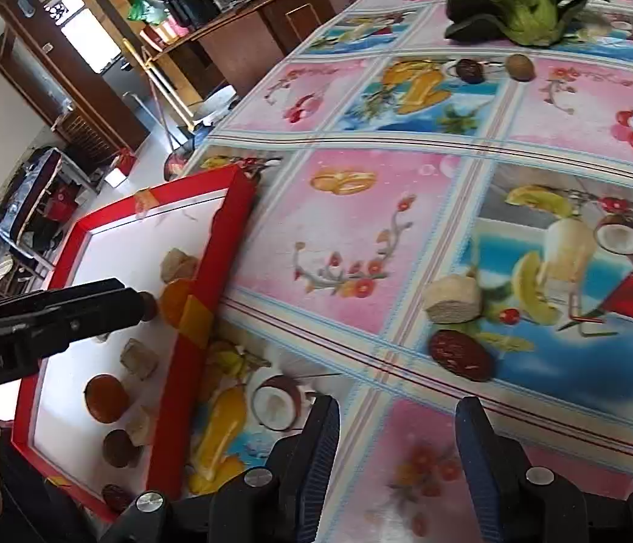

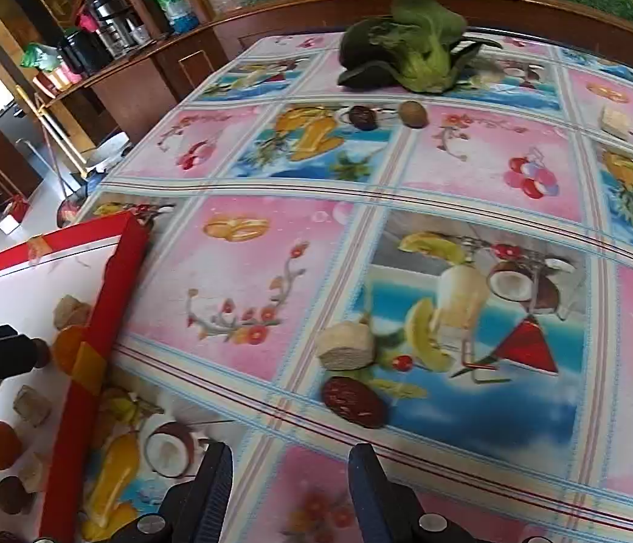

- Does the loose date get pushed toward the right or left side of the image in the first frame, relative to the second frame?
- right
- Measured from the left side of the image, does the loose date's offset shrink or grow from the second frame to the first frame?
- grow
